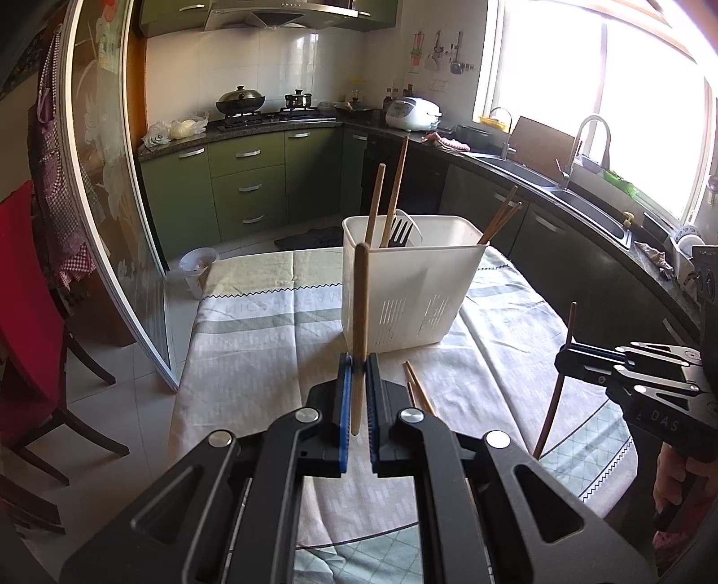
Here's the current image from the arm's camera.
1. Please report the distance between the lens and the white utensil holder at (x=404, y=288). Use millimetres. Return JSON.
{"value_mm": 264}
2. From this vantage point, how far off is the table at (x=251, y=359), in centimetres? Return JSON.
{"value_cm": 31.4}
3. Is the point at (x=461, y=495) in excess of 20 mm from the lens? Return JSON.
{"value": true}
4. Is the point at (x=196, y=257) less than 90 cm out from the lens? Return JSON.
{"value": false}
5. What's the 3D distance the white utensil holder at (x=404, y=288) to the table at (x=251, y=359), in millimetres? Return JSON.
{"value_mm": 200}
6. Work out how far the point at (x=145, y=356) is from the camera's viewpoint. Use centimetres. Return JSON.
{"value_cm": 103.1}
